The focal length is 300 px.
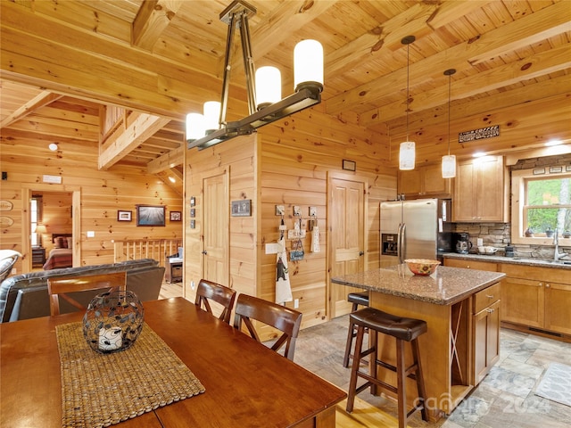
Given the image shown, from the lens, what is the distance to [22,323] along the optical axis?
5.61 feet

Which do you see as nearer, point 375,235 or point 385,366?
point 385,366

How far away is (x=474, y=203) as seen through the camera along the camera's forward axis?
4273mm

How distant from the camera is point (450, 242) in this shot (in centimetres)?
454

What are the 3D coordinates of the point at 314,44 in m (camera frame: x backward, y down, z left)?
(-1.44, -0.82, -0.14)

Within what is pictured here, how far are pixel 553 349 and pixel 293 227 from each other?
3.10 metres

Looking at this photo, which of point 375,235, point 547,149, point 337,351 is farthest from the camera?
point 375,235

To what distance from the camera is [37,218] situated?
31.7ft

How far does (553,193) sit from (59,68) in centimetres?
557

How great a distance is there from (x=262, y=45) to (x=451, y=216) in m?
3.63

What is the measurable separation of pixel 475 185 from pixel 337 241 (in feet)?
7.02

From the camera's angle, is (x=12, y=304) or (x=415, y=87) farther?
(x=415, y=87)

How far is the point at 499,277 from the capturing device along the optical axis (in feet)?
8.34

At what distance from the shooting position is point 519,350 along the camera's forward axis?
3.17 m

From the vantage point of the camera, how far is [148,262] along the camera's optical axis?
3490 mm

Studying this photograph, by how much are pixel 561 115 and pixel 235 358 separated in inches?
179

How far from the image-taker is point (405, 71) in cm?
315

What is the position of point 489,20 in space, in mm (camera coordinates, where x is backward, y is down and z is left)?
(-2467, -1600, -1689)

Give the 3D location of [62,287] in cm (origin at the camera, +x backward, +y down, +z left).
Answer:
(-199, 49, 149)

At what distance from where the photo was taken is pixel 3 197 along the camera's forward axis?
5.78 metres

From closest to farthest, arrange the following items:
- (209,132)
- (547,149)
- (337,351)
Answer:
(209,132) < (337,351) < (547,149)

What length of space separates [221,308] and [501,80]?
4.26 metres

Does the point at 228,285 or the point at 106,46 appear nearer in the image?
the point at 106,46
